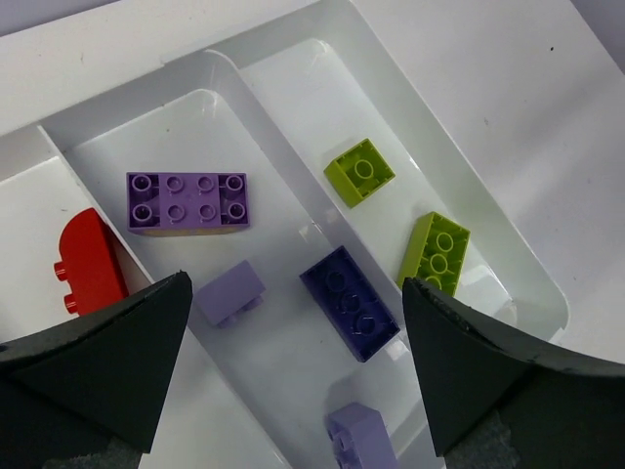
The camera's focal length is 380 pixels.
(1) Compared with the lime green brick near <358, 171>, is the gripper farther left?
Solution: yes
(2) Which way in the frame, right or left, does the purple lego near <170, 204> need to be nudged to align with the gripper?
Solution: right
